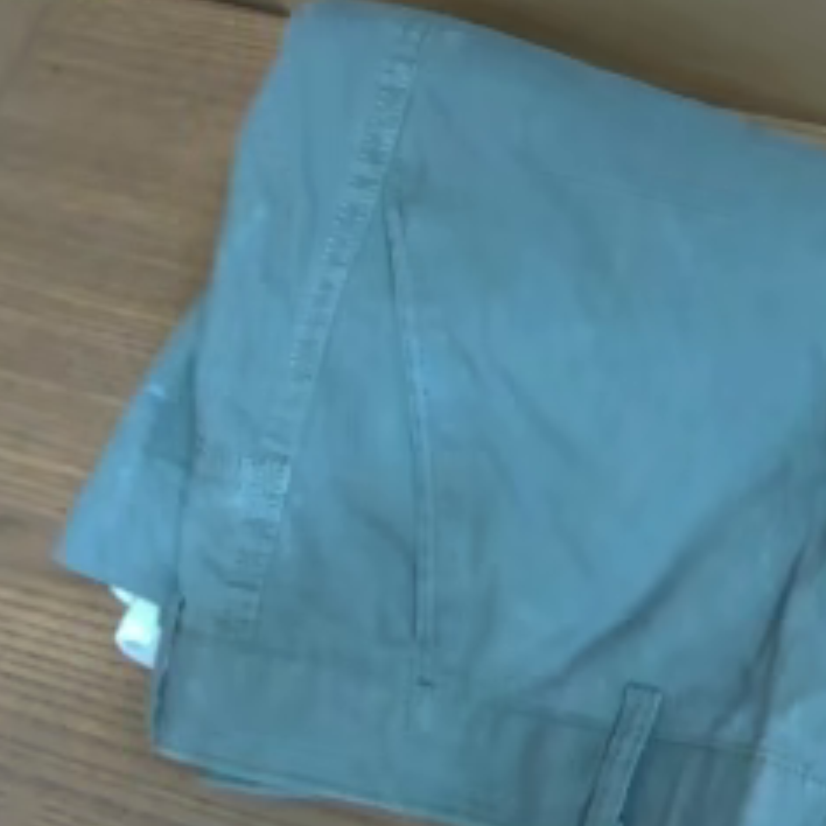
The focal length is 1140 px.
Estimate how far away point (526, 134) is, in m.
0.36
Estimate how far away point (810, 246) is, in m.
0.35
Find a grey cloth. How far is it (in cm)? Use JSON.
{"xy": [610, 369], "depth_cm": 34.9}
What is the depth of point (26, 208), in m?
0.51
